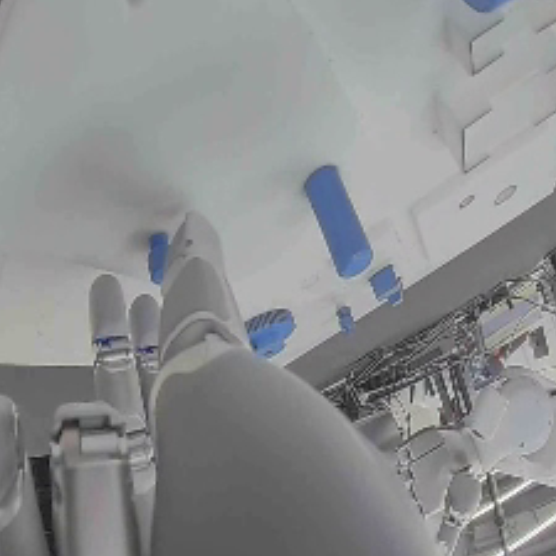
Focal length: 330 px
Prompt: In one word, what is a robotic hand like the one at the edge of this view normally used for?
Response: Grasping

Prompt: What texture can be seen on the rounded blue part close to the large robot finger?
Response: It has a row of ridges, like teeth, along its edge.

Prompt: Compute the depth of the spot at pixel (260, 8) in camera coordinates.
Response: About 86 millimeters.

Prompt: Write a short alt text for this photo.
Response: A robot hand reaches over a pale work surface with several blue parts on it.

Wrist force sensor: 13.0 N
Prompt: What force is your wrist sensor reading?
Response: 13.0 N

